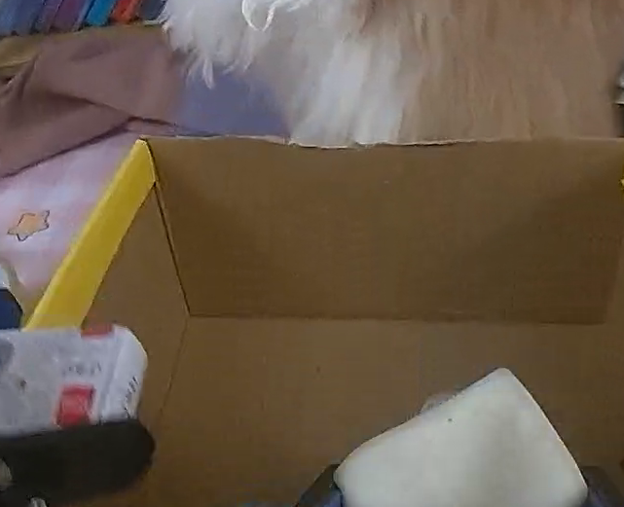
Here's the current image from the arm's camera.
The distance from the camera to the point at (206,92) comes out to fifty-five centimetres.
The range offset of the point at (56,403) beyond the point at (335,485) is four centimetres.
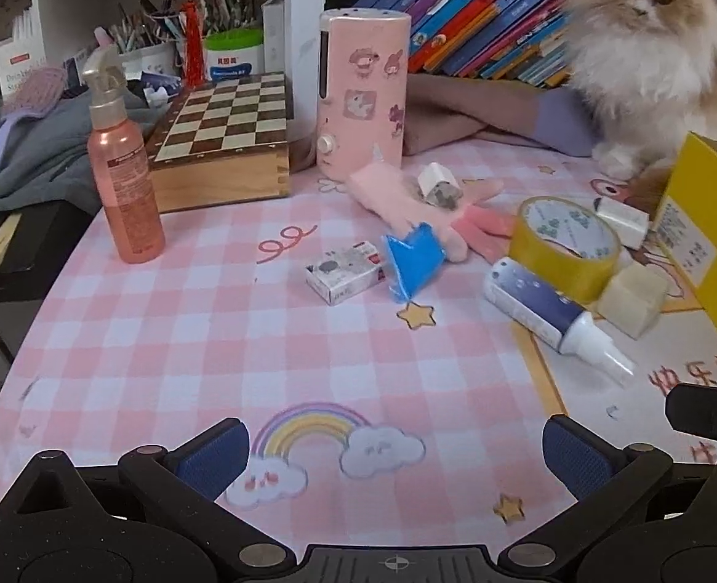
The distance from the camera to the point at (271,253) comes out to thirty-six centimetres.
